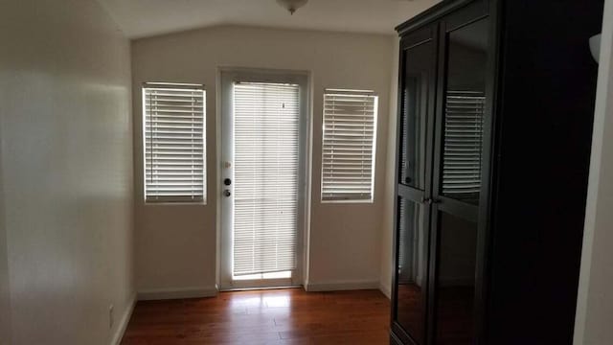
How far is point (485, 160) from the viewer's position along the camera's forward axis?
155cm

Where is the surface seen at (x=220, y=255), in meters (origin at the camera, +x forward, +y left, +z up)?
(3.87, 0.78, -0.76)

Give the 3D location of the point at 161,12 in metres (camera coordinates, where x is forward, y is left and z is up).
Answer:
(2.78, 0.95, 1.05)

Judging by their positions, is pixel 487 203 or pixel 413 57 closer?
pixel 487 203

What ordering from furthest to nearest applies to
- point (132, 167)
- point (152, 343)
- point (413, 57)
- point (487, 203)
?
point (132, 167), point (152, 343), point (413, 57), point (487, 203)

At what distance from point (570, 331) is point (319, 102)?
2.65 metres

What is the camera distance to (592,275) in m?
0.96

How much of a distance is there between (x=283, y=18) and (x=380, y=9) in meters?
0.77

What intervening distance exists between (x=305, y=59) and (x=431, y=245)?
227 cm

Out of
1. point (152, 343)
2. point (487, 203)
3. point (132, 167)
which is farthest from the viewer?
point (132, 167)

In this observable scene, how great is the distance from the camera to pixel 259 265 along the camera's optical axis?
3959mm

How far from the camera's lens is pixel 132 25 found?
2979 millimetres

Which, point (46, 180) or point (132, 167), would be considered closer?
point (46, 180)

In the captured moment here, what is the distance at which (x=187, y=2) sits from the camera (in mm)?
2656

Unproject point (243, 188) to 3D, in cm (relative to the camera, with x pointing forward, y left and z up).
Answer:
(384, 57, -14)

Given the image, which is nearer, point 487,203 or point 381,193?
point 487,203

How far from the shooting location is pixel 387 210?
3908 millimetres

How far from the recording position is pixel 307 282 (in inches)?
155

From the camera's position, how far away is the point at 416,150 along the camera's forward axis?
222 centimetres

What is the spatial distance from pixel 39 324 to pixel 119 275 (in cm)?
152

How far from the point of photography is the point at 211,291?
3760 mm

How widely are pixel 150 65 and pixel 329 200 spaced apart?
6.29 feet

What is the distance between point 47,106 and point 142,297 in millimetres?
2463
